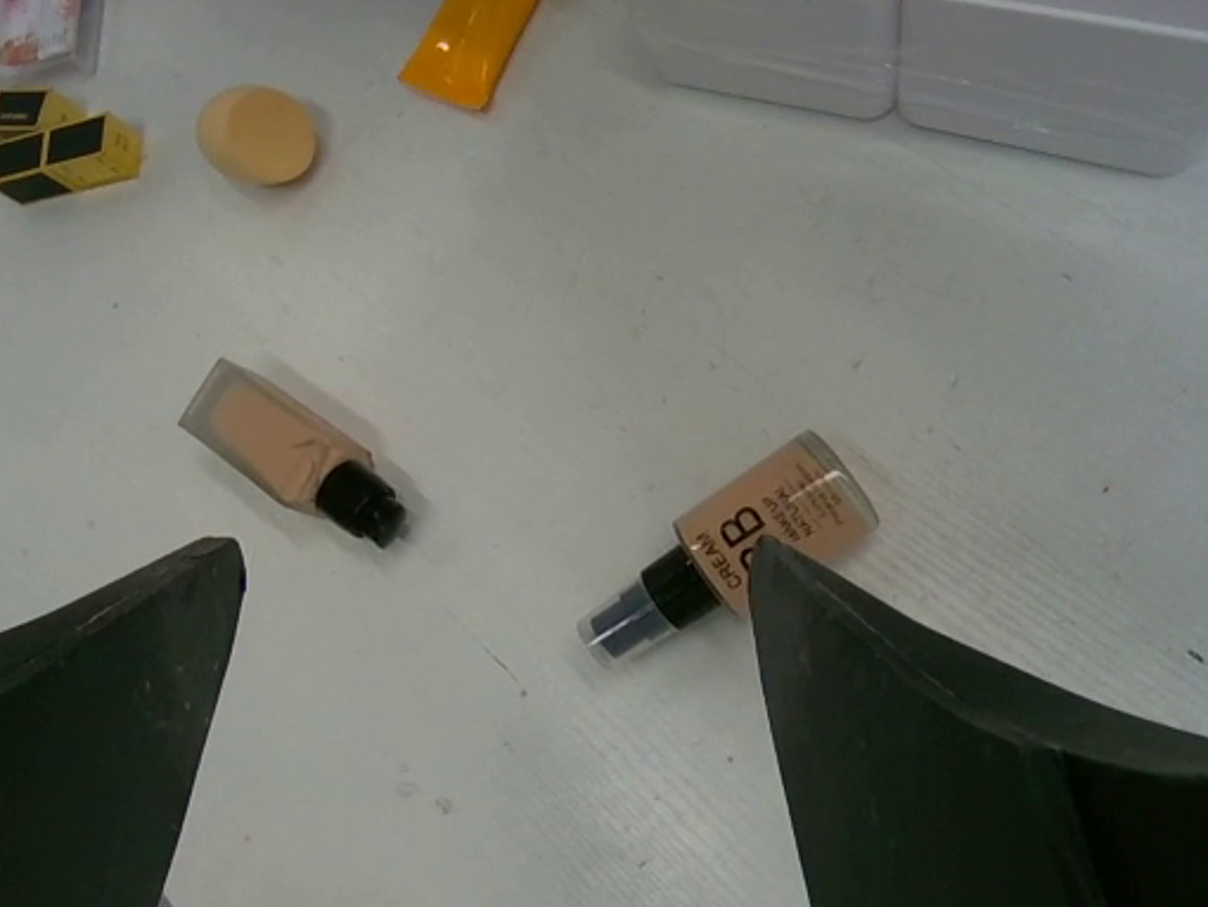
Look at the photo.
**Question:** Before I do anything, I need to know how wide the peach sponge is. Use centimetres.
**Answer:** around 4.9 cm

**Question:** The peach sponge is how far from the camera? Use centimetres.
**Answer:** around 38.3 cm

**Question:** Depth estimate for the square beige bottle, please. Use centimetres.
**Answer:** around 34.5 cm

**Question:** How far is the peach sponge at column 259, row 133 away from the square beige bottle at column 273, row 439? Use centimetres.
**Answer:** around 13.5 cm

